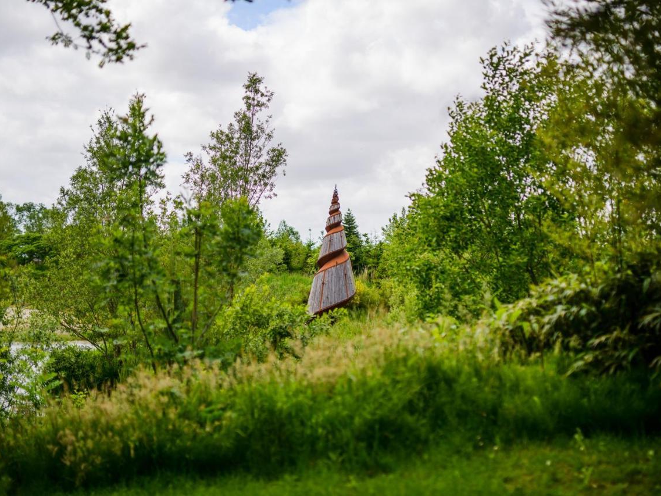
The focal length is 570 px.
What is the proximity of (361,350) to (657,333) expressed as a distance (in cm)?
234

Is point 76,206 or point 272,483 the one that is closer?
point 272,483

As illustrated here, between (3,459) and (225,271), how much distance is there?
7.83 feet

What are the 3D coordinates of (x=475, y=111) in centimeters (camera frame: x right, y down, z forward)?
(205, -192, 806)

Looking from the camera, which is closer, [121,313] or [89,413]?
[89,413]

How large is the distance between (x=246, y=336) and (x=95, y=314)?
5.52 metres

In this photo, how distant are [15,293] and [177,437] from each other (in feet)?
26.5

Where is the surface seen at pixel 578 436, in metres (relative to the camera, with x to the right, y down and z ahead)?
(1.69, 1.29, 3.89)

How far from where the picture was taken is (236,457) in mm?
4053

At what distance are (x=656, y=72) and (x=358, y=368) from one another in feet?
9.95

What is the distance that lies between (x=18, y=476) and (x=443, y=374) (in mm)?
3411

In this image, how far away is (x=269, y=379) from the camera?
180 inches

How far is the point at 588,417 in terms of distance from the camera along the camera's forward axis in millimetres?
4138

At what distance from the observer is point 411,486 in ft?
11.1

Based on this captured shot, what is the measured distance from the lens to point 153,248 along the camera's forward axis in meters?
5.67

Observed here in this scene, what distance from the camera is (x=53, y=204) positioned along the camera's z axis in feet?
53.9

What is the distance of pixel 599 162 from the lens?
19.5ft

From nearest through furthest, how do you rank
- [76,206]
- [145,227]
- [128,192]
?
1. [145,227]
2. [128,192]
3. [76,206]

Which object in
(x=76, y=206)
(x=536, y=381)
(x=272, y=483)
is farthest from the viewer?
(x=76, y=206)

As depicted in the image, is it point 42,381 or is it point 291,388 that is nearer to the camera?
point 291,388

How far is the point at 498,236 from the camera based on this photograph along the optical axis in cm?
734

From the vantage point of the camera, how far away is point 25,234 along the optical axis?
33.1 metres

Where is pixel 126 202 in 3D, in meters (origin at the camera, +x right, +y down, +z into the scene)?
(-2.43, -0.55, 6.81)
